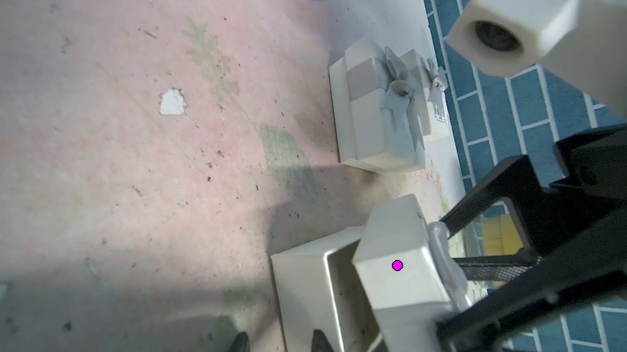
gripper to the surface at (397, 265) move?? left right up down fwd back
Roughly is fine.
Right: 4cm, then up: 4cm, then back: 0cm.

